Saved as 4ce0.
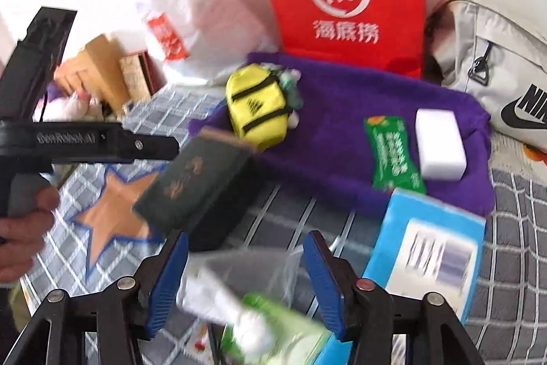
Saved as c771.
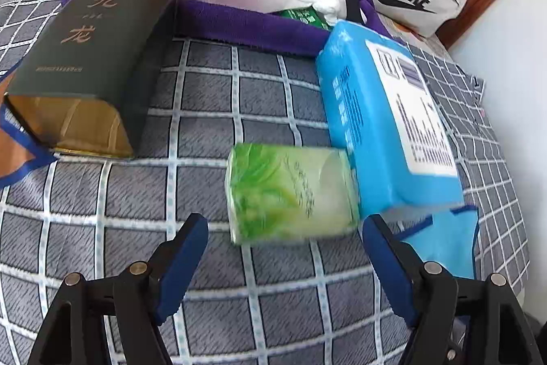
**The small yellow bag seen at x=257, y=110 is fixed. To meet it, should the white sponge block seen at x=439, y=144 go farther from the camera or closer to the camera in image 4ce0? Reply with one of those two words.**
farther

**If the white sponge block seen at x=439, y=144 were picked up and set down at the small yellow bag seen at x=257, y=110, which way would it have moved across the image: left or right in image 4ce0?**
left

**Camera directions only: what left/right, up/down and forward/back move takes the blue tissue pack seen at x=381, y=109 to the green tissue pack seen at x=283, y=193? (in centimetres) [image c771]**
left 6.1 cm, down 5.0 cm, back 1.2 cm

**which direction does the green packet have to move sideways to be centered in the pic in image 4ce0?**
left

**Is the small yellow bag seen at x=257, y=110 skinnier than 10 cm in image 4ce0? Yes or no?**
yes

